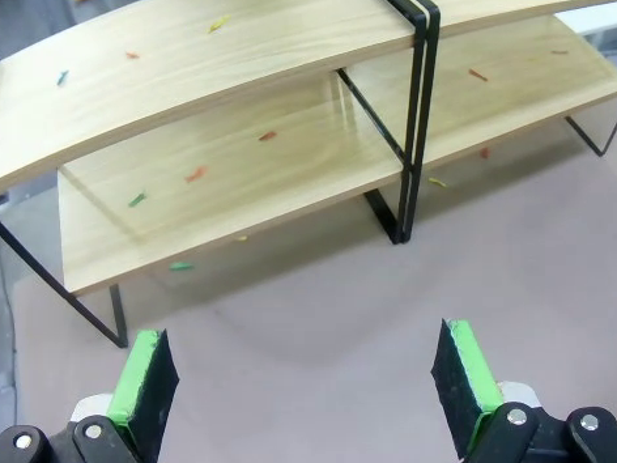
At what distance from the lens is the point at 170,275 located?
64.9cm

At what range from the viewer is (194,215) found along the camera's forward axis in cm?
50.5

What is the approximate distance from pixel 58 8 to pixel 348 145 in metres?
2.233

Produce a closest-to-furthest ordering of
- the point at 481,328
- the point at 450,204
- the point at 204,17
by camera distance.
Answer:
the point at 204,17 < the point at 481,328 < the point at 450,204

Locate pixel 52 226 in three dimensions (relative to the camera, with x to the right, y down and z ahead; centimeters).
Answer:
(-98.7, -1.0, 165.4)

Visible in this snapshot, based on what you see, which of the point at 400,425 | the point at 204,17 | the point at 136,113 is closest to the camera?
the point at 136,113

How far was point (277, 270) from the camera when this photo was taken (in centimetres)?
64.3

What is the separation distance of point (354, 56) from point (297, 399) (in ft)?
1.288

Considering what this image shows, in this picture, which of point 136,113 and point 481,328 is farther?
point 481,328

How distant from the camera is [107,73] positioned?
0.371 metres

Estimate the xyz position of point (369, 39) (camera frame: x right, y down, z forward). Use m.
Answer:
(0.050, -0.156, 0.363)

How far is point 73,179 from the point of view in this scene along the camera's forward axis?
550mm

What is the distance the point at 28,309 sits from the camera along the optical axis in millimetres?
635

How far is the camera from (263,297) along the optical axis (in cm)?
62.3

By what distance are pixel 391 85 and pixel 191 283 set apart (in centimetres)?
37.9

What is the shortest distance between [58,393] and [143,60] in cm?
46.1

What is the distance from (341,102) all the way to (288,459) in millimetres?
438

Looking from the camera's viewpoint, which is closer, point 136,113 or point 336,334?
point 136,113

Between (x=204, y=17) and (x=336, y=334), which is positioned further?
(x=336, y=334)

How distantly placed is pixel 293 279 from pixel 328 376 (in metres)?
0.141

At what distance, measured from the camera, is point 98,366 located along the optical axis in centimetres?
58.2

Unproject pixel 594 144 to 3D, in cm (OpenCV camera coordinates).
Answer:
(49.5, -14.5, 70.9)

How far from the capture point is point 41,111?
35.4cm
